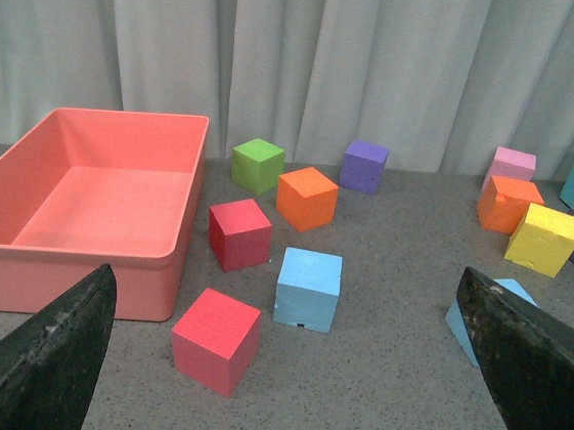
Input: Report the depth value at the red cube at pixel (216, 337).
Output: I'd estimate 352 mm.
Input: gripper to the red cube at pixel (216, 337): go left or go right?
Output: Left.
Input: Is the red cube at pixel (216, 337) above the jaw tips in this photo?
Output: No.
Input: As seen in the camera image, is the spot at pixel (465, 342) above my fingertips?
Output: No.
